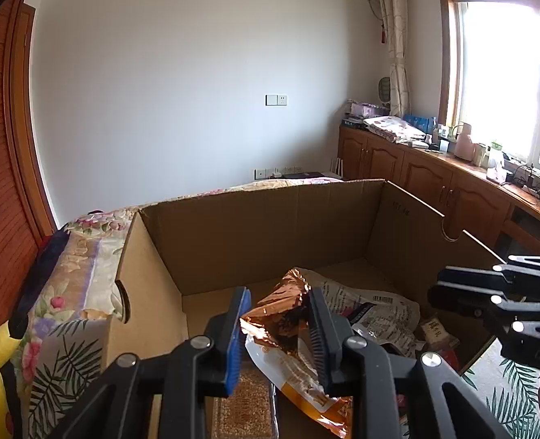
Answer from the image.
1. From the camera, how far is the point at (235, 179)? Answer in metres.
~1.96 m
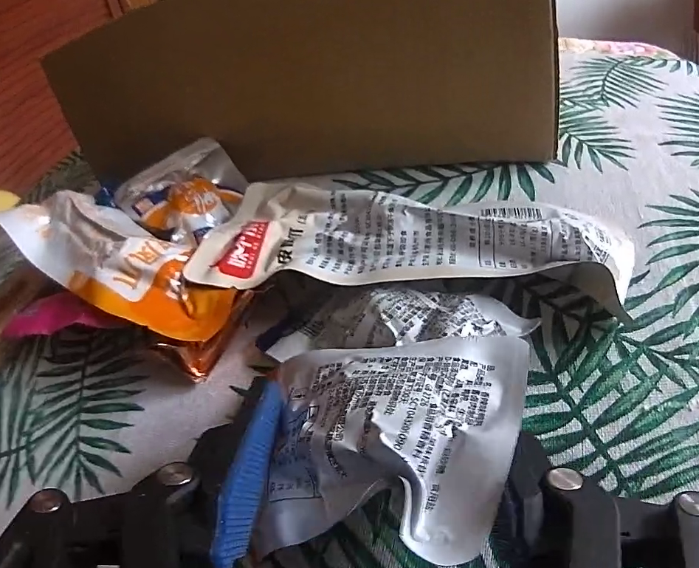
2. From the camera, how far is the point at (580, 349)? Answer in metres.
~0.13 m
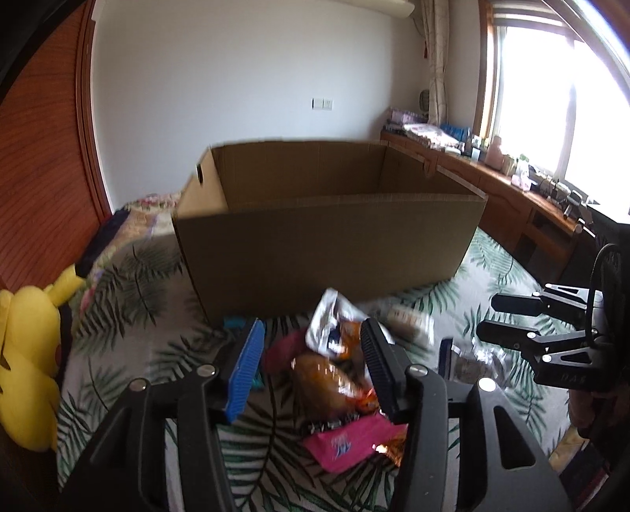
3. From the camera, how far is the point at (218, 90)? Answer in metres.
~1.37 m
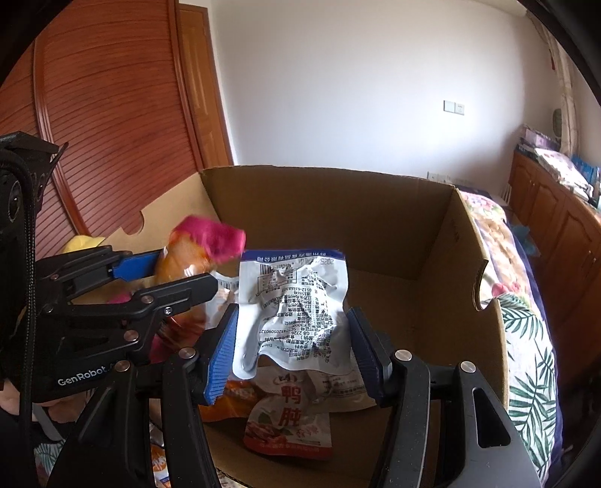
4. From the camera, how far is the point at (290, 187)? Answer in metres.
~0.24 m
